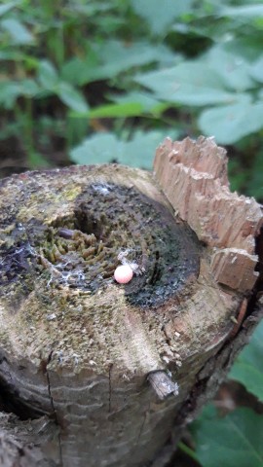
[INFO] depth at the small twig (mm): 414
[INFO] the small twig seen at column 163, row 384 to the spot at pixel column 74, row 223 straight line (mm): 116
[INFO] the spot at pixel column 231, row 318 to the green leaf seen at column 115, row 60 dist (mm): 537
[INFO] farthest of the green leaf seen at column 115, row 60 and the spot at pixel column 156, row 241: green leaf seen at column 115, row 60
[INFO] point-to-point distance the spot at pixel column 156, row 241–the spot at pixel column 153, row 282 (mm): 28
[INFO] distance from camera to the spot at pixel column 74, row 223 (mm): 478
